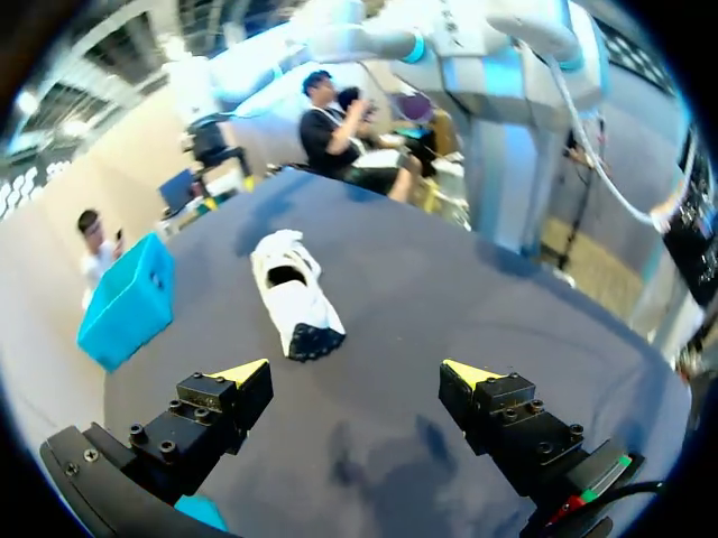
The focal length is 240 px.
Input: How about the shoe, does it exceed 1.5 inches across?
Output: Yep.
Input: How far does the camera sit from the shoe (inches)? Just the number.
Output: 13.5
